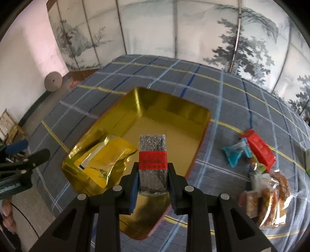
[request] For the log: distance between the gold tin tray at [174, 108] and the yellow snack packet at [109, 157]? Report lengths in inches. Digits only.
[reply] 6.5
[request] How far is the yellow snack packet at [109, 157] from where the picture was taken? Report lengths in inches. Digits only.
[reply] 7.4
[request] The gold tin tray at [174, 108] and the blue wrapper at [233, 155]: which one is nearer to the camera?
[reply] blue wrapper
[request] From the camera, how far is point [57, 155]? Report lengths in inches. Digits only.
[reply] 8.6
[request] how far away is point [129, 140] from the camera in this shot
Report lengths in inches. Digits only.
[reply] 9.2
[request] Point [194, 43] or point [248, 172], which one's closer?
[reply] point [248, 172]
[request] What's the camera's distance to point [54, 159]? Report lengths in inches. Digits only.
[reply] 8.4
